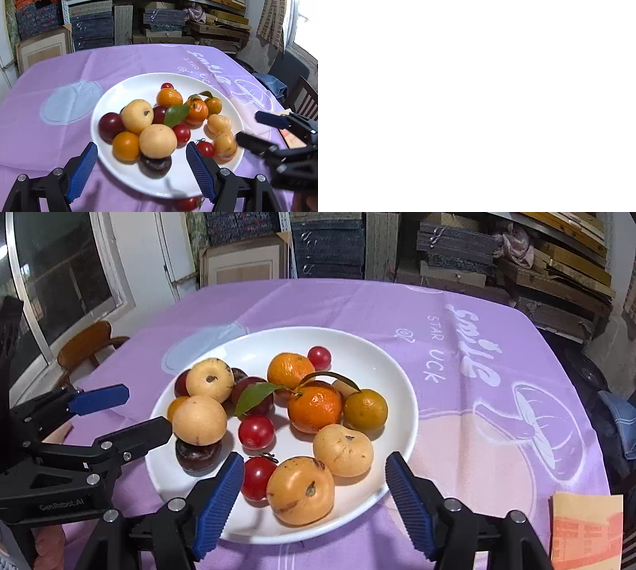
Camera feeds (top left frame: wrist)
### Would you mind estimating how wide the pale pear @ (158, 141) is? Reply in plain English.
Looks like 0.045 metres.

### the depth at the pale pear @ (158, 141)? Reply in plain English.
0.151 metres or so.

